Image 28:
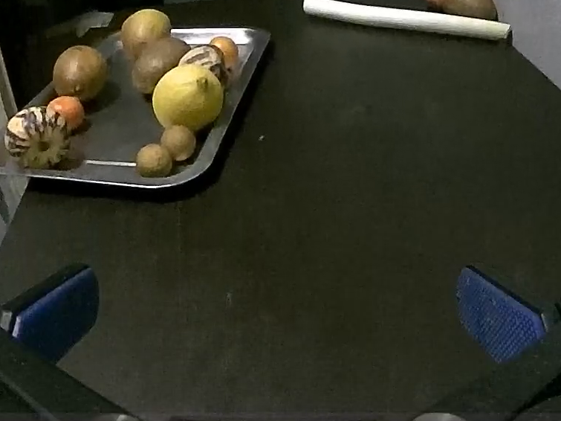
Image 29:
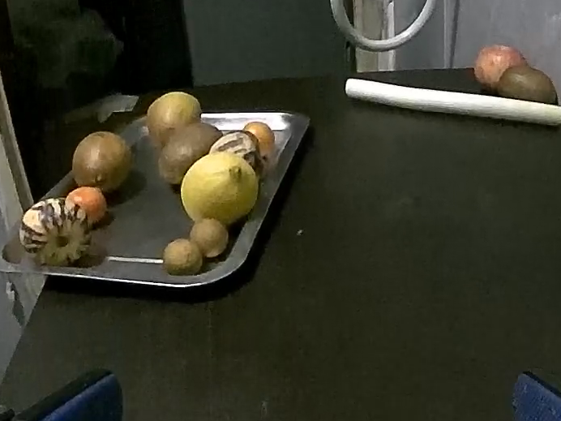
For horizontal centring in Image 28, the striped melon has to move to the right.
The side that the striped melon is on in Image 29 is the left.
